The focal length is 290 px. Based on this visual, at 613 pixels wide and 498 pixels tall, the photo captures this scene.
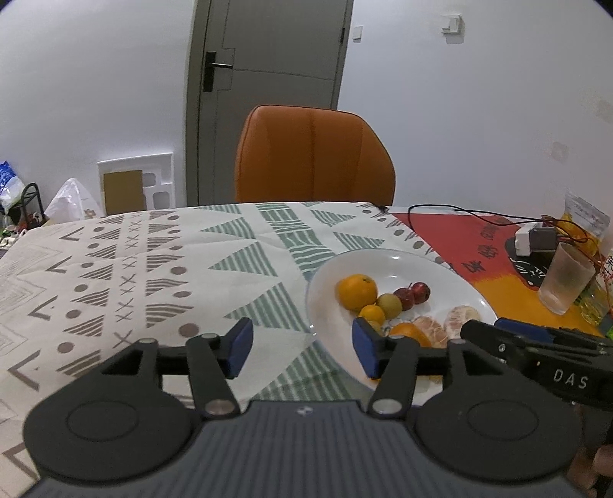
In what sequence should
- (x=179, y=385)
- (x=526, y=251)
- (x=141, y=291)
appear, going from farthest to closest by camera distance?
1. (x=526, y=251)
2. (x=141, y=291)
3. (x=179, y=385)

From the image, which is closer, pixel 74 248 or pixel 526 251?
pixel 74 248

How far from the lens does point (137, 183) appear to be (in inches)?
53.59

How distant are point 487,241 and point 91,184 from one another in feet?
6.043

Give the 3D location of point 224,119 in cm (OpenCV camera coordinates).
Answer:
(-44.3, -75.6, 140.8)

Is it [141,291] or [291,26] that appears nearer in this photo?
[141,291]

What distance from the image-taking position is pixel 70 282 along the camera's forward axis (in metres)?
0.254

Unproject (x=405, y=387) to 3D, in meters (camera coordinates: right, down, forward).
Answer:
(0.027, 0.035, 0.067)

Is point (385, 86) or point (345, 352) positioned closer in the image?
point (345, 352)

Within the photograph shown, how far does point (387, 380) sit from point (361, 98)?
158.3cm

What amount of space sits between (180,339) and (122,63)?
158.2cm

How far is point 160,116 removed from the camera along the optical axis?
1.264 meters

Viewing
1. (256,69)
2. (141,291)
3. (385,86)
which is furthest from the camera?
(256,69)

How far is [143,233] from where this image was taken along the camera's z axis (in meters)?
0.361

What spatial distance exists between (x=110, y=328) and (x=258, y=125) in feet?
1.861

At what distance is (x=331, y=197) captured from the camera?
807 millimetres

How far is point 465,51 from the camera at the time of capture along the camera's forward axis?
0.694 m

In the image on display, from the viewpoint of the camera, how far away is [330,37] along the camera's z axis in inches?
51.85

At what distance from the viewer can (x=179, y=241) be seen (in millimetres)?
352

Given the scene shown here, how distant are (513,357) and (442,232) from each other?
1.406 feet

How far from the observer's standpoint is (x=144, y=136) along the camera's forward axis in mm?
1291

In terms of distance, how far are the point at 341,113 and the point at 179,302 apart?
28.73 inches

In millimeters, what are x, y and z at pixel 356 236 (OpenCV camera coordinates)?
(79, -29, 423)
